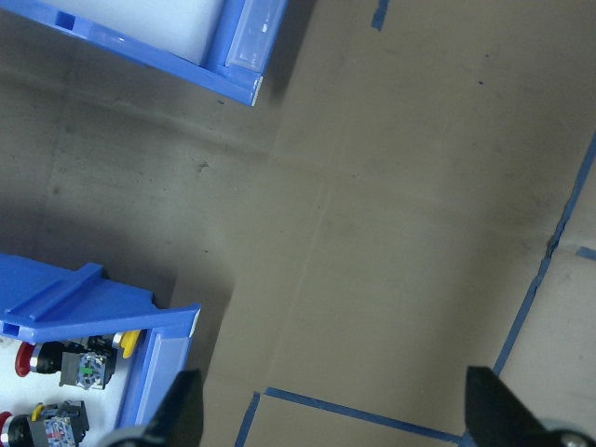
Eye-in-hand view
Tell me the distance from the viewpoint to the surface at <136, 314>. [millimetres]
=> 349
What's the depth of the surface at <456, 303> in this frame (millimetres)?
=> 444
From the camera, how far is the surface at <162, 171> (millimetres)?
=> 406
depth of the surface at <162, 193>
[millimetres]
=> 410
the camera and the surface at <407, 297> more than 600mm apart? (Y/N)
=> N
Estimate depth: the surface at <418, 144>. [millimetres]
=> 409
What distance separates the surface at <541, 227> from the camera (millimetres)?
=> 430
